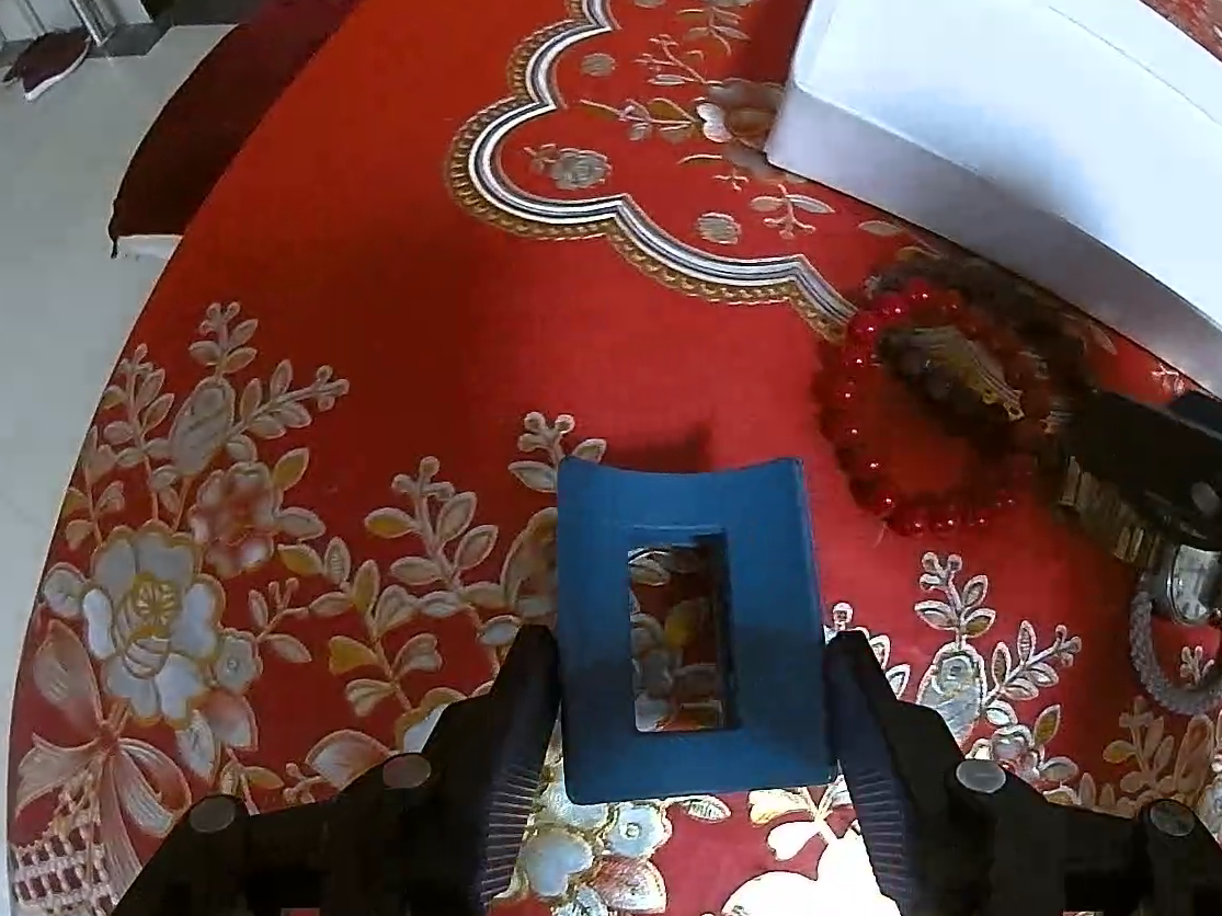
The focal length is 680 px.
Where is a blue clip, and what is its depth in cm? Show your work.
Location: (743, 515)
Opposite edges: (682, 475), (700, 792)
Size in pixels = √((700 - 682)² + (792 - 475)²) = 318 px
Real size ≈ 5.8 cm
Distance from the camera = focal length · real size / size in pixels = 680 · 5.8 / 318 = 12.4 cm
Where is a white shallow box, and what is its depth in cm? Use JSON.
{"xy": [986, 90], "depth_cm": 20.8}
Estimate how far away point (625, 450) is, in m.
0.159
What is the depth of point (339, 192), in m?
0.165
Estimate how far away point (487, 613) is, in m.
0.145
